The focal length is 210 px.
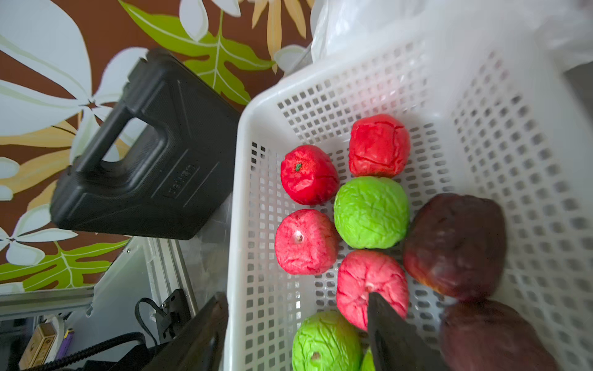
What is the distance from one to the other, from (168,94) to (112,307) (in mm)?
492

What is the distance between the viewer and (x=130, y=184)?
0.263 metres

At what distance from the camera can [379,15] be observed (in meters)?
0.196

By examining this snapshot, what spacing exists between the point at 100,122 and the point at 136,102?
180 mm

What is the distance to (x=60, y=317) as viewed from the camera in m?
0.531

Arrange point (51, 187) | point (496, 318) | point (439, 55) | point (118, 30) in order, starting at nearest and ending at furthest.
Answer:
point (496, 318) → point (439, 55) → point (118, 30) → point (51, 187)

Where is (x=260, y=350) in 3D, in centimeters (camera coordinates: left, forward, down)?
(3.3, 20.0, 14.8)

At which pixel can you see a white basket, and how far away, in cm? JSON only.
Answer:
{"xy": [481, 96], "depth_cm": 17.9}

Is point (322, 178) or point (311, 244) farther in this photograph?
point (322, 178)

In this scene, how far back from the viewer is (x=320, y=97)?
9.82 inches

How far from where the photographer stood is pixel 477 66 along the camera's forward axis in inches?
6.96

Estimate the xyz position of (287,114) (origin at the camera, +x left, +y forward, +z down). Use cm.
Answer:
(0.9, 27.3, -8.6)

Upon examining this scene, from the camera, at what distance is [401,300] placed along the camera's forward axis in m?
0.173

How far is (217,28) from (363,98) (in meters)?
0.273

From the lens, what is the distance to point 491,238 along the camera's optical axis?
0.521 feet

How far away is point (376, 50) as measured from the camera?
8.06 inches

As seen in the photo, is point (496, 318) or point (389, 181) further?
point (389, 181)

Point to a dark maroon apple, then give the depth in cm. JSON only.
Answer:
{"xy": [455, 244], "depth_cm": 15.9}

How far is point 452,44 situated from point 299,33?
326 mm
